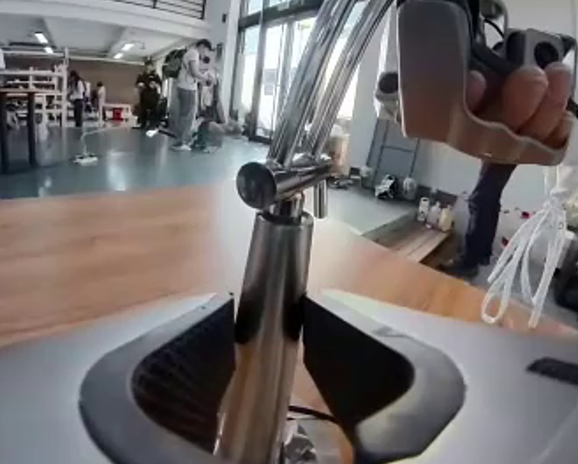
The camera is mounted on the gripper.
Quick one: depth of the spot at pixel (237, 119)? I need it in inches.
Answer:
217.3 inches.
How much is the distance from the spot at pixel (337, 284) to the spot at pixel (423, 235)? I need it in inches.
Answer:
78.9 inches.
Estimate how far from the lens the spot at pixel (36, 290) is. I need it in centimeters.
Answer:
30.4 centimeters.
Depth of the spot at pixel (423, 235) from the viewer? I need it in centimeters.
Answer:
218.6 centimeters.
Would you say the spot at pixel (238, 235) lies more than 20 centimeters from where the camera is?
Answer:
Yes.
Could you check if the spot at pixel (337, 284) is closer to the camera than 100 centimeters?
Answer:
Yes.
